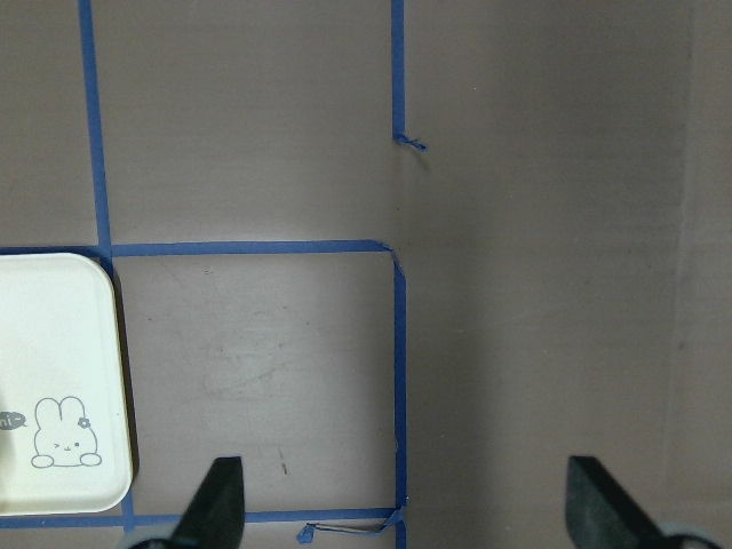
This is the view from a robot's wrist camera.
Operator: Say the depth of the spot at (265, 237). Use cm.
Robot: 43.5
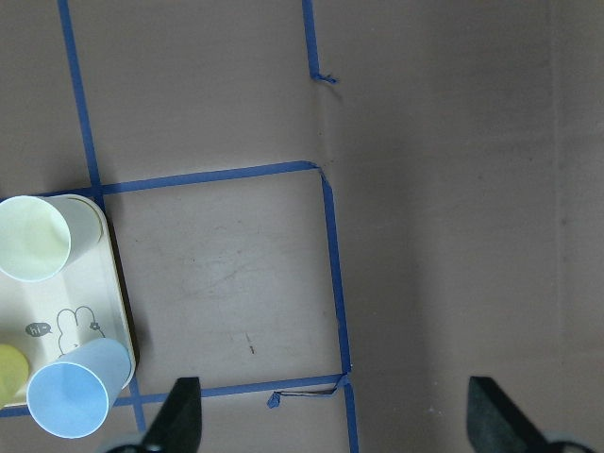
Operator: Say the depth of the spot at (222, 397). Use cm.
Robot: 49.5
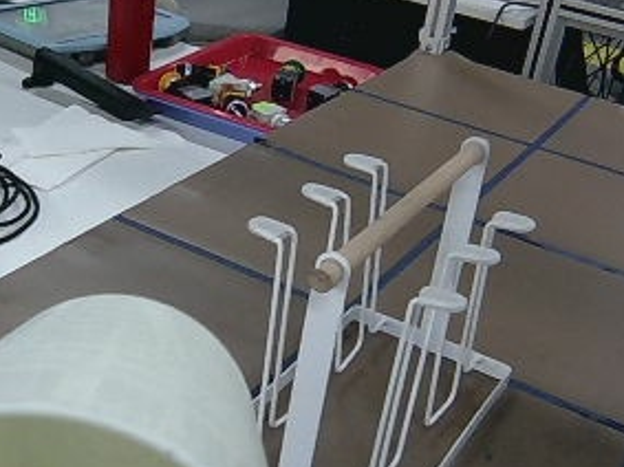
Operator: Say the depth of the spot at (539, 216). Use cm.
Robot: 105.2
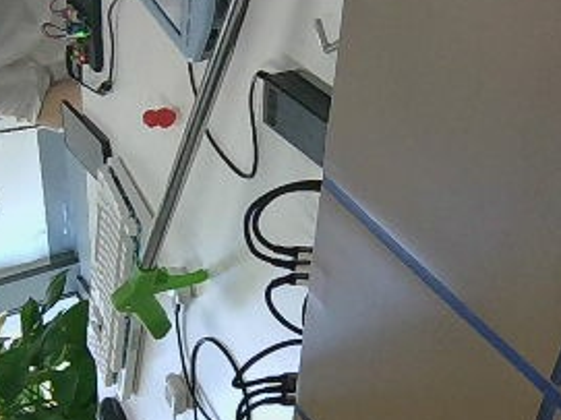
Operator: Say the depth of the spot at (195, 251). Use cm.
Robot: 113.9
